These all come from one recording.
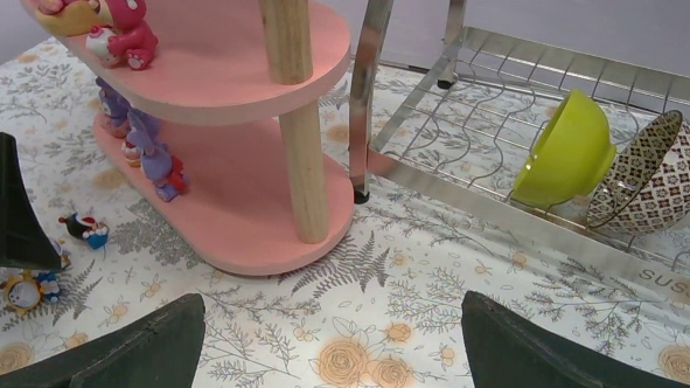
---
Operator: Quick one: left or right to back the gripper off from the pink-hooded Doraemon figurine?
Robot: Right
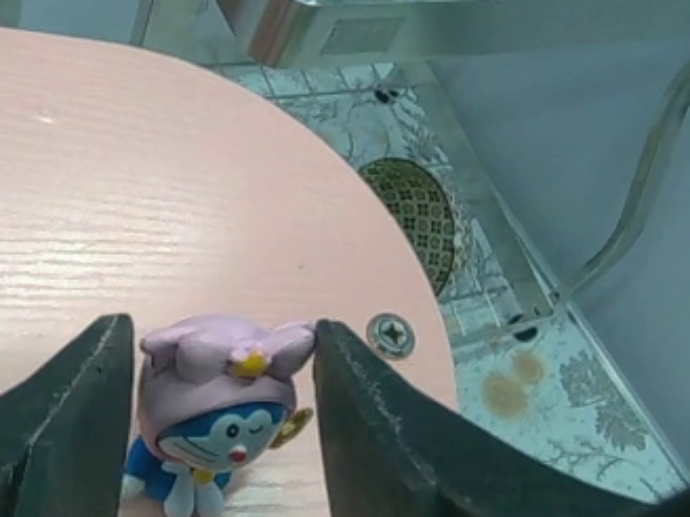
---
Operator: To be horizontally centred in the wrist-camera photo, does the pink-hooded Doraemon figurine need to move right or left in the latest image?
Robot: Right
